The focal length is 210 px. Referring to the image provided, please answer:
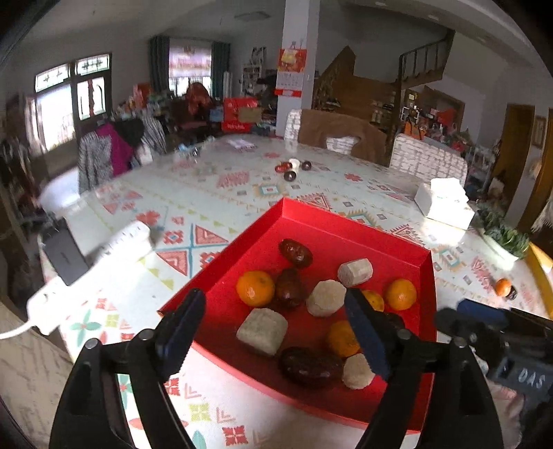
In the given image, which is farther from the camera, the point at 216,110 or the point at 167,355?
the point at 216,110

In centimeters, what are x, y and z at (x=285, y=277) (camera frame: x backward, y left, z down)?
(-20.4, -0.9, 4.3)

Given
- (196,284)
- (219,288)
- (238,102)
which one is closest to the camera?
(196,284)

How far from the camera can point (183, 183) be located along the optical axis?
43.0 centimetres

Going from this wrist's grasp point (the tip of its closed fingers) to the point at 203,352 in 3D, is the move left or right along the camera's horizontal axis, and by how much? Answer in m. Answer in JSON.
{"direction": "left", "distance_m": 0.058}

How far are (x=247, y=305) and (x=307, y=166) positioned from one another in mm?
407

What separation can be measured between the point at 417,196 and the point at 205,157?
1.937 ft

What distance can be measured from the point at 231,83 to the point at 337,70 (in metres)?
3.84

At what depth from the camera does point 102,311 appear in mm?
169

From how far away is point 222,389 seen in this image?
0.14 meters

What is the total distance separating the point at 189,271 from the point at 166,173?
0.36 metres

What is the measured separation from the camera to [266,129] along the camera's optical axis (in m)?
2.47

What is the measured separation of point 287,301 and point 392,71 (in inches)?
195.28

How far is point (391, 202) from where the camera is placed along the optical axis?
16.81 inches

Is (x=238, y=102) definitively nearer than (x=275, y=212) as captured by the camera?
No

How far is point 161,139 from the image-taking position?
0.91 meters

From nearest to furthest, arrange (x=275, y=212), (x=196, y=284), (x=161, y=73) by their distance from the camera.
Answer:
(x=196, y=284)
(x=275, y=212)
(x=161, y=73)

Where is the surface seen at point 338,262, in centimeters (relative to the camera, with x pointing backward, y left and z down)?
(-26.1, -7.9, 3.7)

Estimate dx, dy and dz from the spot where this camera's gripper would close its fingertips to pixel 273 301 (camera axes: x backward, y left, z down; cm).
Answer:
(-7.6, 0.2, 3.4)

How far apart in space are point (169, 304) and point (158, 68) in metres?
6.04

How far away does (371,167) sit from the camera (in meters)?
0.62

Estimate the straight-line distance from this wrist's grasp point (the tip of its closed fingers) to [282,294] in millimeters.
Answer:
65

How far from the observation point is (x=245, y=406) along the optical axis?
125mm

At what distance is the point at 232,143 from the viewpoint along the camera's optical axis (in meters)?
0.71

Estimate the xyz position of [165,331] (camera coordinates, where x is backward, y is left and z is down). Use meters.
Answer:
(-0.071, 0.044, 0.040)

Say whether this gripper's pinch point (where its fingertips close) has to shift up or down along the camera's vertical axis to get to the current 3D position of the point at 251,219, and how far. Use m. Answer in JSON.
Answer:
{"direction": "up", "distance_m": 0.055}
